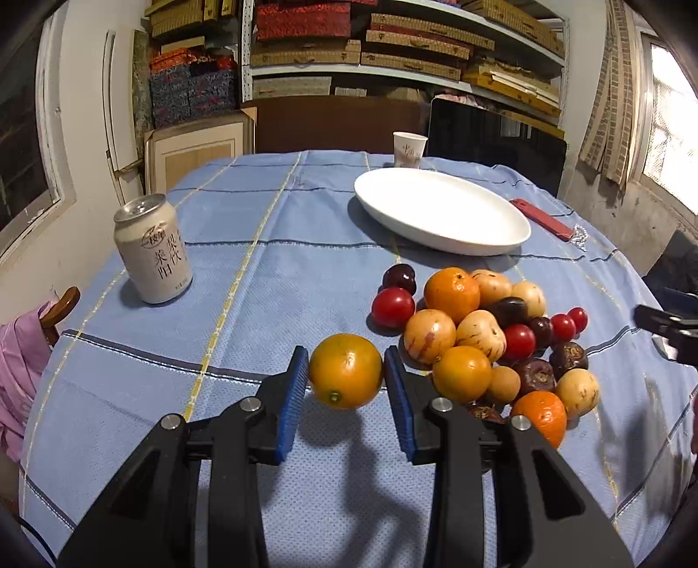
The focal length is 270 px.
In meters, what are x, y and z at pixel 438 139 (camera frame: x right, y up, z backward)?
(0.470, 0.743, -1.141)

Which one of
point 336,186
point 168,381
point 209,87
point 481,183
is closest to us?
point 168,381

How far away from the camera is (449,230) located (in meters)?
0.33

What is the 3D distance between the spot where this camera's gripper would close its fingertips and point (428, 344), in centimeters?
6.8

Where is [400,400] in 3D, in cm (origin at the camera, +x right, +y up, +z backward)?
(1.8, -3.7, -8.2)

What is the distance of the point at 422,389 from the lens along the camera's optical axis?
0.09 meters

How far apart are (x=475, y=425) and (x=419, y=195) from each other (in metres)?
0.40

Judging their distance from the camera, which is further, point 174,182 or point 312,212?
point 174,182

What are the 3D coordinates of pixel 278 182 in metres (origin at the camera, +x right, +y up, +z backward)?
(-0.118, 0.186, -0.442)

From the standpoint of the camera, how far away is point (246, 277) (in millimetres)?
245

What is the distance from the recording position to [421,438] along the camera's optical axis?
0.06m

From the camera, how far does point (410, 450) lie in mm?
63

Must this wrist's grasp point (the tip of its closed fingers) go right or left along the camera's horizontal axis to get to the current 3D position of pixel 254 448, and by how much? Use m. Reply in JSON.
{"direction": "left", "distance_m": 0.024}

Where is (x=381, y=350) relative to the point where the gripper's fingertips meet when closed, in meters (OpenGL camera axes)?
(0.027, -0.011, -0.061)

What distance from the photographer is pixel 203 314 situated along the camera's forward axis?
207 mm

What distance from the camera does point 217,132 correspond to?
1044 millimetres

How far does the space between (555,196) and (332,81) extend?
1522 mm

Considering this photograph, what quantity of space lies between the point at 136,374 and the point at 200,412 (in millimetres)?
69

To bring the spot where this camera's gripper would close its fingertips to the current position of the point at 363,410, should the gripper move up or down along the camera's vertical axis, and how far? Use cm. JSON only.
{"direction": "down", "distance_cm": 4.1}

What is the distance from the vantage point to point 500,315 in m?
0.18

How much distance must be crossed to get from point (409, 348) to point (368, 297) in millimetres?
69

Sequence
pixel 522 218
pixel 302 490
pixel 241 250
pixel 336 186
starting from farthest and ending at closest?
pixel 336 186, pixel 522 218, pixel 241 250, pixel 302 490

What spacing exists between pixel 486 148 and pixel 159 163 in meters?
1.74

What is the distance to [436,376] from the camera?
15.2 cm

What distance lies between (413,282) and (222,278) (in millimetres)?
178

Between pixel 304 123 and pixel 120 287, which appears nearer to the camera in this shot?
pixel 120 287
